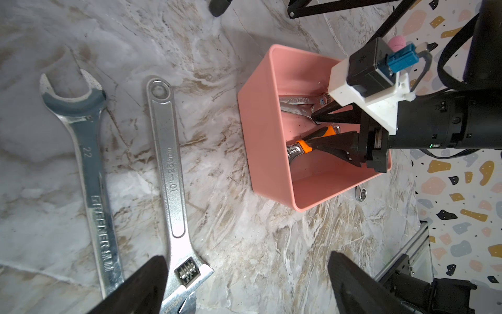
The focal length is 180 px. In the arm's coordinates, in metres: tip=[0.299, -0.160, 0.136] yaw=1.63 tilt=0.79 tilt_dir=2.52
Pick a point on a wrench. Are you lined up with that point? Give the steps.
Wrench: at (77, 111)
Where the gripper would land, going straight down: (190, 221)
Gap right in the image: about -0.099 m
Gap up in the image: about 0.098 m
Image right, in the arm's axes = (cos(yaw), sin(yaw)) = (cos(1.63), sin(1.63)) = (-0.059, 0.998)
Image up, in the arm's axes = (-sin(yaw), cos(yaw)) = (-0.998, -0.059)
Move = gap right * image right + gap up * image up = -0.099 * (-0.059, 0.998) + 0.098 * (-0.998, -0.059) = (-0.092, -0.105) m
Goal = tip + move = (0.299, -0.160) + (-0.092, -0.105) = (0.207, -0.265) m
Length of the move = sqrt((-0.092)^2 + (-0.105)^2) = 0.140 m
Lined up (within 0.02 m)? 0.140 >= 0.02, so no
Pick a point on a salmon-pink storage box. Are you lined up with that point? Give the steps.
Salmon-pink storage box: at (291, 71)
Where the gripper would land, going straight down: (190, 221)
Gap right in the image: about 0.107 m
Gap up in the image: about 0.174 m
Image right, in the arm's axes = (cos(yaw), sin(yaw)) = (cos(1.63), sin(1.63)) = (-0.059, 0.998)
Image up, in the arm's axes = (-sin(yaw), cos(yaw)) = (-0.998, -0.059)
Move = gap right * image right + gap up * image up = 0.107 * (-0.059, 0.998) + 0.174 * (-0.998, -0.059) = (-0.180, 0.097) m
Goal = tip + move = (0.299, -0.160) + (-0.180, 0.097) = (0.119, -0.063) m
Length of the move = sqrt((-0.180)^2 + 0.097^2) = 0.204 m
Lined up (within 0.02 m)? 0.204 >= 0.02, so no
